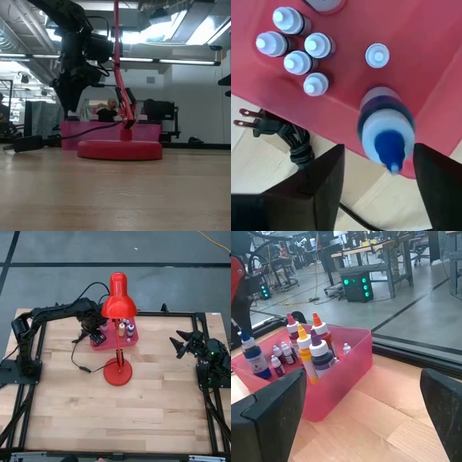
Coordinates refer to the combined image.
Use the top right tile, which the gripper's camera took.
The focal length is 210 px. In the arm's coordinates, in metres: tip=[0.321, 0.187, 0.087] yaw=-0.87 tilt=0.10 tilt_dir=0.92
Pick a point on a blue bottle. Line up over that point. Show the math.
Blue bottle: at (385, 128)
Going straight down, the gripper lands at: (381, 153)
Gap right in the picture ≈ 0.002 m
Gap up in the picture ≈ 0.012 m
Picture right, in the arm's axes = (cos(yaw), sin(yaw)) = (cos(-0.87), sin(-0.87)) = (0.645, -0.764)
Picture up, in the arm's axes = (-sin(yaw), cos(yaw)) = (0.764, 0.645)
Move = gap right · picture right + gap up · picture up = 0.002 · (0.645, -0.764) + 0.012 · (0.764, 0.645) = (0.010, 0.006) m
Goal = tip + move = (0.321, 0.187) + (0.010, 0.006) = (0.331, 0.193) m
Length of the move = √(0.010² + 0.006²) = 0.012 m
Already lined up (within 0.02 m)? 0.012 < 0.02, so yes
